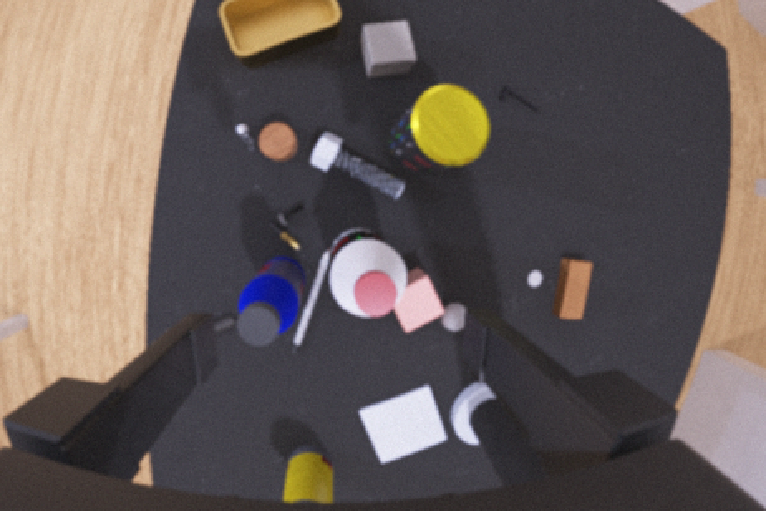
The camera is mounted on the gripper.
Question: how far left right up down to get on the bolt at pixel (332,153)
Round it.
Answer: 0 inches left; 4 inches up.

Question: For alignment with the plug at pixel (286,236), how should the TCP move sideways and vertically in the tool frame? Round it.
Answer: 2 inches left; 1 inch up.

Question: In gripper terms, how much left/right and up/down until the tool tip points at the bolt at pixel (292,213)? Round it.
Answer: 2 inches left; 2 inches up.

